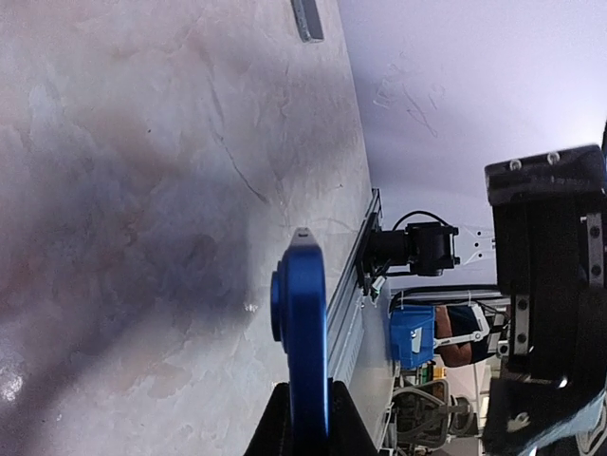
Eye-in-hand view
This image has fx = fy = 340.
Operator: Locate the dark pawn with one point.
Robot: No dark pawn in view, so I can't say.
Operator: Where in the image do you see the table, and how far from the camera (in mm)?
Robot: (115, 190), 115 mm
